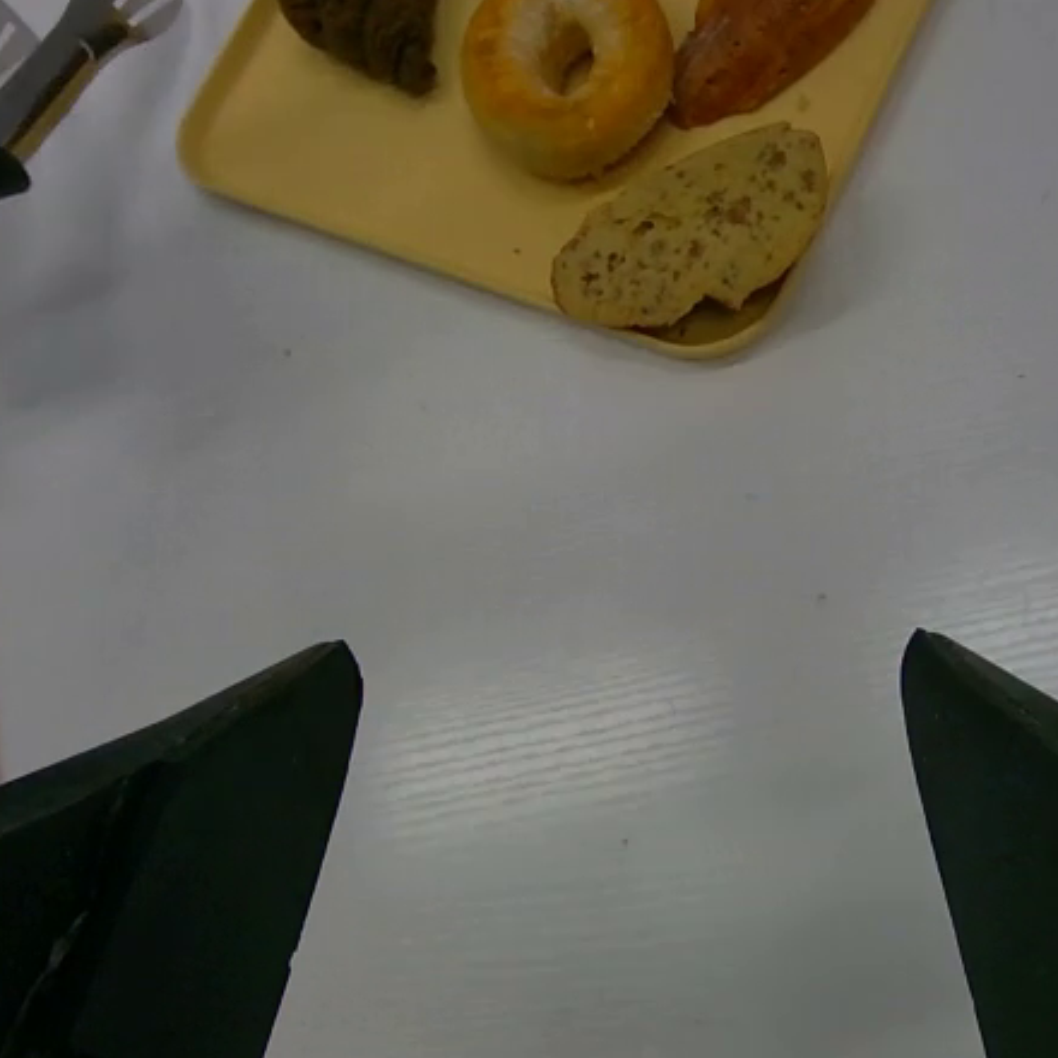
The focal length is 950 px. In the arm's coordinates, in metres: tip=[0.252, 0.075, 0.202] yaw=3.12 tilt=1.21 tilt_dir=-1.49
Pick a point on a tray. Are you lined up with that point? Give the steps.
Tray: pixel (289, 135)
Where the gripper would land if lowered vertically: (790, 760)
Offset right in the image ≈ -0.214 m
Offset up in the image ≈ 0.285 m
Image right, in the arm's axes = (cos(yaw), sin(yaw)) = (cos(3.12), sin(3.12)) = (-1.000, 0.022)
Image up, in the arm's axes = (-sin(yaw), cos(yaw)) = (-0.022, -1.000)
Move = offset right × image right + offset up × image up = -0.214 × (-1.000, 0.022) + 0.285 × (-0.022, -1.000) = (0.208, -0.290) m
New position = tip + move = (0.252, 0.075) + (0.208, -0.290) = (0.460, -0.215) m
Length of the move = √(0.208² + (-0.290)²) = 0.357 m
Lined up (within 0.02 m)? 0.357 ≥ 0.02, so no
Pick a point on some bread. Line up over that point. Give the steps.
Bread: pixel (717, 224)
Where the gripper would land if lowered vertically: (790, 760)
Offset right in the image ≈ -0.010 m
Offset up in the image ≈ 0.178 m
Image right, in the arm's axes = (cos(yaw), sin(yaw)) = (cos(3.12), sin(3.12)) = (-1.000, 0.022)
Image up, in the arm's axes = (-sin(yaw), cos(yaw)) = (-0.022, -1.000)
Move = offset right × image right + offset up × image up = -0.010 × (-1.000, 0.022) + 0.178 × (-0.022, -1.000) = (0.006, -0.178) m
New position = tip + move = (0.252, 0.075) + (0.006, -0.178) = (0.258, -0.103) m
Length of the move = √(0.006² + (-0.178)²) = 0.178 m
Lined up before moving (within 0.02 m)? 0.178 ≥ 0.02, so no
